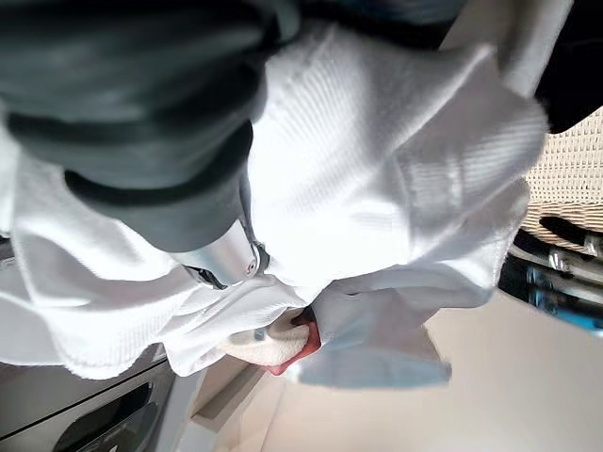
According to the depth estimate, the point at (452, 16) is 7cm from the camera.
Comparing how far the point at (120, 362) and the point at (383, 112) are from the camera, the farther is the point at (120, 362).
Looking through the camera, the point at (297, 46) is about 7cm away.
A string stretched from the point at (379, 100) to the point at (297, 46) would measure 2cm.
